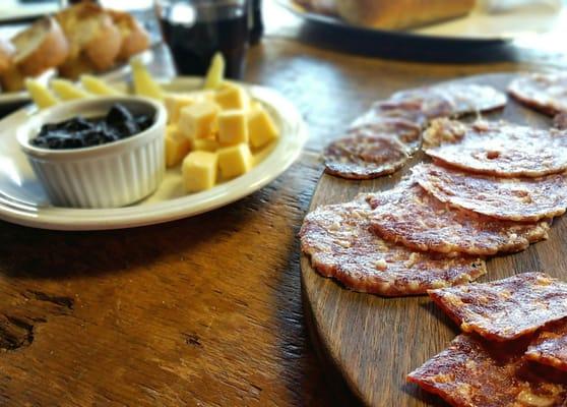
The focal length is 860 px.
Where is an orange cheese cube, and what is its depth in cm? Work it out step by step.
Location: (198, 119)
Endpoints: (181, 131), (217, 106)
Size in pixels = √((217 − 181)² + (131 − 106)²) = 44 px
Real size ≈ 2.6 cm
Depth = focal length × real size / size in pixels = 860 × 2.6 / 44 = 50.8 cm
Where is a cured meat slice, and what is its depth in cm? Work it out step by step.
Location: (375, 255)
Endpoints: (300, 231), (483, 274)
Size in pixels = √((483 − 300)² + (274 − 231)²) = 188 px
Real size ≈ 8.7 cm
Depth = focal length × real size / size in pixels = 860 × 8.7 / 188 = 39.8 cm
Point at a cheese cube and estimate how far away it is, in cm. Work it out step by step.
Location: (175, 146)
Endpoints: (174, 124), (175, 165)
Size in pixels = √((175 − 174)² + (165 − 124)²) = 41 px
Real size ≈ 2.4 cm
Depth = focal length × real size / size in pixels = 860 × 2.4 / 41 = 50.3 cm
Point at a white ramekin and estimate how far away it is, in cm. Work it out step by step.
Location: (99, 162)
Endpoints: (28, 160), (164, 154)
Size in pixels = √((164 − 28)² + (160 − 154)²) = 136 px
Real size ≈ 7.2 cm
Depth = focal length × real size / size in pixels = 860 × 7.2 / 136 = 45.5 cm
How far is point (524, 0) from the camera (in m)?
0.690
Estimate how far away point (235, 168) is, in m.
0.479
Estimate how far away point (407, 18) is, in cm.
69.3
